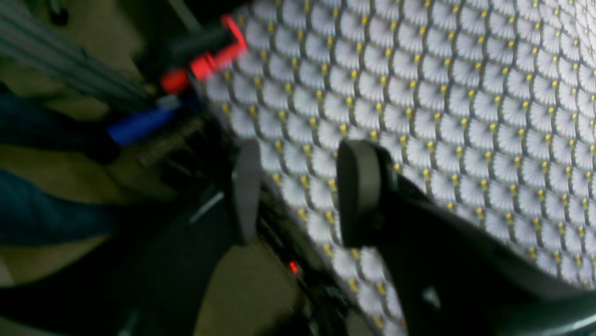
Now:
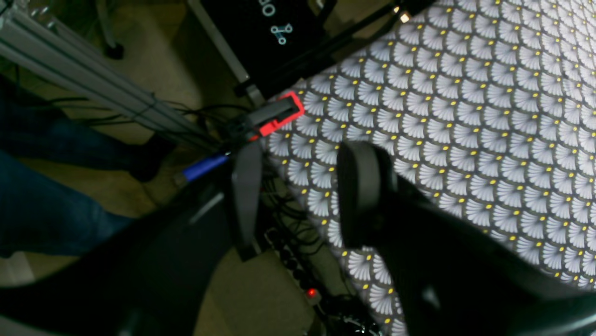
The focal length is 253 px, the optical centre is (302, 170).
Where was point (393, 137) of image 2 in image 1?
[353, 74]
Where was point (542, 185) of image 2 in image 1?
[519, 122]
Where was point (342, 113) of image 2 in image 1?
[293, 47]
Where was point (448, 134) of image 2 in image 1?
[416, 67]
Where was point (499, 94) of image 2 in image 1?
[473, 19]
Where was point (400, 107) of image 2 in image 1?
[361, 37]
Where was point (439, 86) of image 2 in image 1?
[406, 10]
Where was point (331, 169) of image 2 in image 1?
[282, 113]
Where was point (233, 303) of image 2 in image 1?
[213, 281]
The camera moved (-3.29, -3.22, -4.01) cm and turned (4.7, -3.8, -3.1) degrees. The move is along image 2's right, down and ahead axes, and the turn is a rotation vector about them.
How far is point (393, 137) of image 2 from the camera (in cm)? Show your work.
In image 1: (353, 74)
Lens distortion: small
Without the rotation = (353, 74) rotated by (-4.7, 3.8, 3.1) degrees = (374, 99)
Disparity in y = 99 − 137 = -38 px
Pixels from centre = 99 − 170 = -71 px
Depth = (focal length × move down − pixels from centre × move ahead) ÷ disparity = (253 × (-3.22) − (-71) × (-4.01)) ÷ (-38) = (-814.66 − 284.71) ÷ (-38) = -1099.37 ÷ (-38) = 28.9 cm
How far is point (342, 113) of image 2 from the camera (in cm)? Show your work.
In image 1: (293, 47)
Lens distortion: small
Without the rotation = (293, 47) rotated by (-4.7, 3.8, 3.1) degrees = (316, 72)
Disparity in y = 72 − 113 = -41 px
Pixels from centre = 72 − 170 = -98 px
Depth = (focal length × move down − pixels from centre × move ahead) ÷ disparity = (253 × (-3.22) − (-98) × (-4.01)) ÷ (-41) = (-814.66 − 392.98) ÷ (-41) = -1207.64 ÷ (-41) = 29.5 cm
